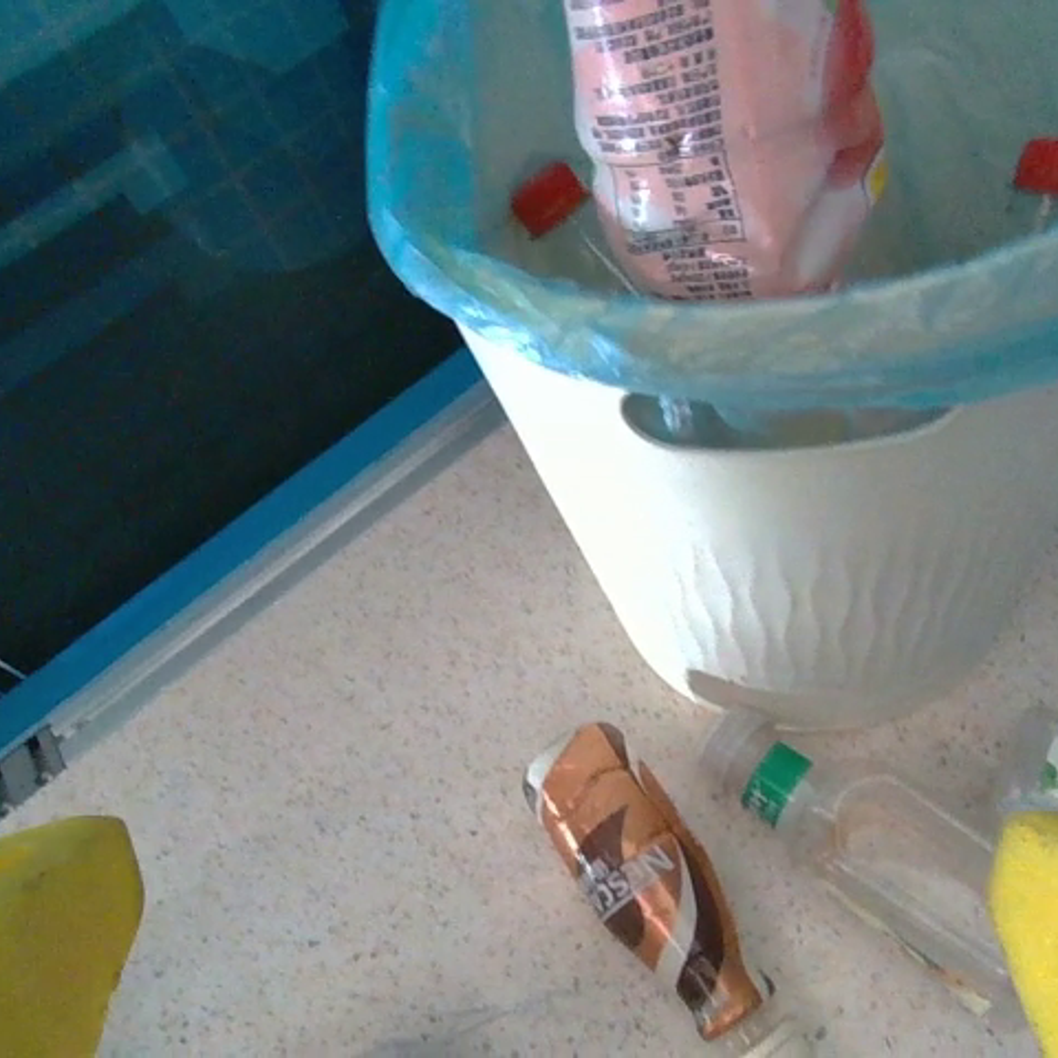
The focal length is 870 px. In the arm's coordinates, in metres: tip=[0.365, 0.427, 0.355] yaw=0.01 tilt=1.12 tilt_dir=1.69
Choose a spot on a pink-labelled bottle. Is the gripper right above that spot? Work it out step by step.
Pink-labelled bottle: at (721, 133)
Spot straight below the gripper: below the image
Gap right in the image ≈ 0.035 m
Gap up in the image ≈ 0.149 m
Image right, in the arm's axes = (cos(yaw), sin(yaw)) = (cos(0.01), sin(0.01)) = (1.000, 0.010)
Image up, in the arm's axes = (-sin(yaw), cos(yaw)) = (-0.010, 1.000)
Move = gap right · image right + gap up · image up = 0.035 · (1.000, 0.010) + 0.149 · (-0.010, 1.000) = (0.034, 0.149) m
Goal = tip + move = (0.365, 0.427) + (0.034, 0.149) = (0.399, 0.576) m
Length of the move = √(0.034² + 0.149²) = 0.153 m
Lined up (within 0.02 m)? 0.153 ≥ 0.02, so no
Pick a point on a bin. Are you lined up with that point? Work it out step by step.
Bin: at (854, 574)
Spot straight below the gripper: below the image
Gap right in the image ≈ 0.065 m
Gap up in the image ≈ 0.138 m
Image right, in the arm's axes = (cos(yaw), sin(yaw)) = (cos(0.01), sin(0.01)) = (1.000, 0.010)
Image up, in the arm's axes = (-sin(yaw), cos(yaw)) = (-0.010, 1.000)
Move = gap right · image right + gap up · image up = 0.065 · (1.000, 0.010) + 0.138 · (-0.010, 1.000) = (0.064, 0.139) m
Goal = tip + move = (0.365, 0.427) + (0.064, 0.139) = (0.429, 0.566) m
Length of the move = √(0.064² + 0.139²) = 0.153 m
Lined up (within 0.02 m)? 0.153 ≥ 0.02, so no
